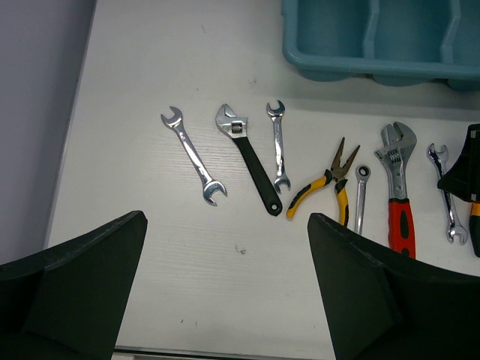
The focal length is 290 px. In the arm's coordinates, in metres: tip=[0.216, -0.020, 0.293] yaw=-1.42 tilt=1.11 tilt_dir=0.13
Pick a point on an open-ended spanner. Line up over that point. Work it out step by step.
Open-ended spanner: at (439, 157)
Going straight down, the gripper lands at: (229, 240)
Error right in the picture ≈ 0.330 m
Error up in the picture ≈ 0.127 m
Picture right, in the arm's axes = (cos(yaw), sin(yaw)) = (cos(-1.42), sin(-1.42)) = (0.150, -0.989)
Picture up, in the arm's axes = (-sin(yaw), cos(yaw)) = (0.989, 0.150)
Move = error right * picture right + error up * picture up = 0.330 * (0.150, -0.989) + 0.127 * (0.989, 0.150) = (0.175, -0.307) m
Goal = tip + move = (0.216, -0.020) + (0.175, -0.307) = (0.391, -0.327) m
Length of the move = sqrt(0.175^2 + (-0.307)^2) = 0.353 m
Already lined up (within 0.02 m)? 0.353 >= 0.02, so no
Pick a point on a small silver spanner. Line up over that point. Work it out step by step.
Small silver spanner: at (362, 172)
Going straight down, the gripper lands at: (229, 240)
Error right in the picture ≈ 0.206 m
Error up in the picture ≈ 0.103 m
Picture right, in the arm's axes = (cos(yaw), sin(yaw)) = (cos(-1.42), sin(-1.42)) = (0.150, -0.989)
Picture up, in the arm's axes = (-sin(yaw), cos(yaw)) = (0.989, 0.150)
Move = error right * picture right + error up * picture up = 0.206 * (0.150, -0.989) + 0.103 * (0.989, 0.150) = (0.133, -0.188) m
Goal = tip + move = (0.216, -0.020) + (0.133, -0.188) = (0.349, -0.208) m
Length of the move = sqrt(0.133^2 + (-0.188)^2) = 0.230 m
Already lined up (within 0.02 m)? 0.230 >= 0.02, so no
